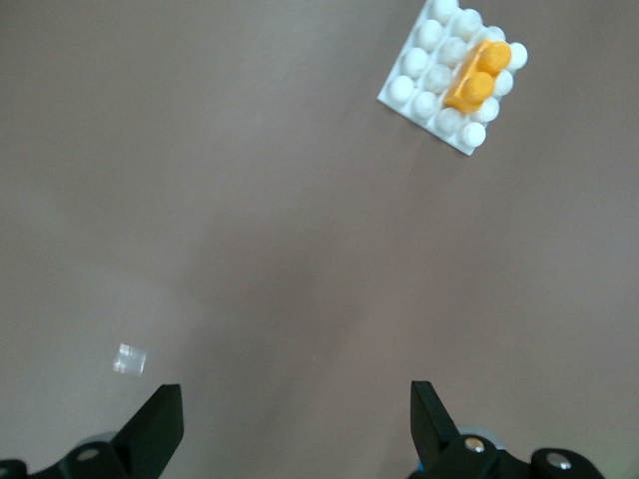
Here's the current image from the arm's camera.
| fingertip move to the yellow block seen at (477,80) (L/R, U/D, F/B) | 164 mm to the right / 205 mm up / 236 mm forward |
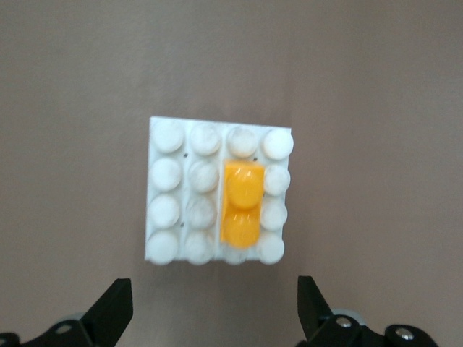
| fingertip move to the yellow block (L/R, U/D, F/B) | 17 mm to the right / 38 mm up / 46 mm forward |
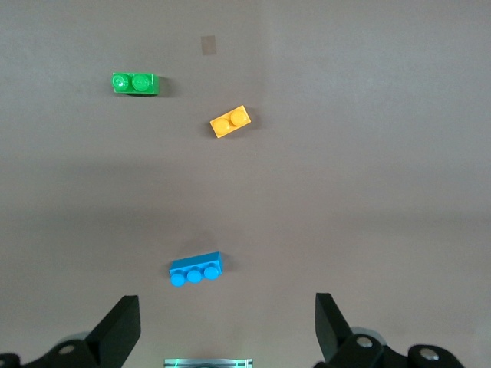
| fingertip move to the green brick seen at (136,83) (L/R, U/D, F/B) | 164 mm to the left / 196 mm up / 313 mm forward |
